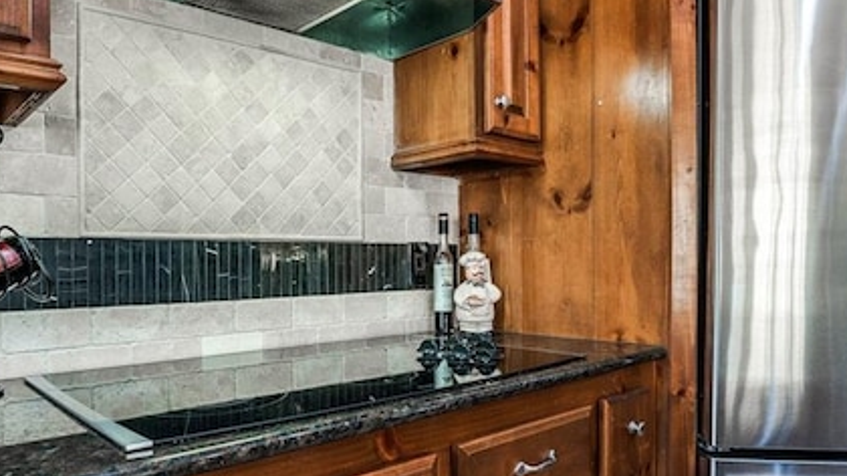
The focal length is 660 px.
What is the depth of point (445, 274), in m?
1.922
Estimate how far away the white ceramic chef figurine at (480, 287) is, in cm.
185.3
